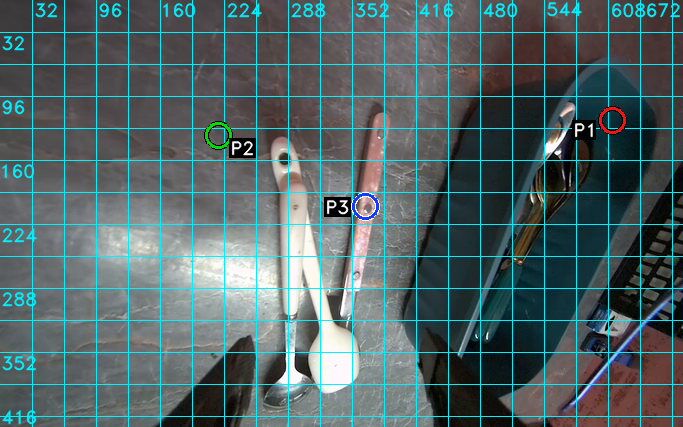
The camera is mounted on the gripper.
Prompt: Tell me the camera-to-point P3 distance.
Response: 0.159m

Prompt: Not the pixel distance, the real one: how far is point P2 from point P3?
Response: 0.094m

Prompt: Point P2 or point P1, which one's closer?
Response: point P2

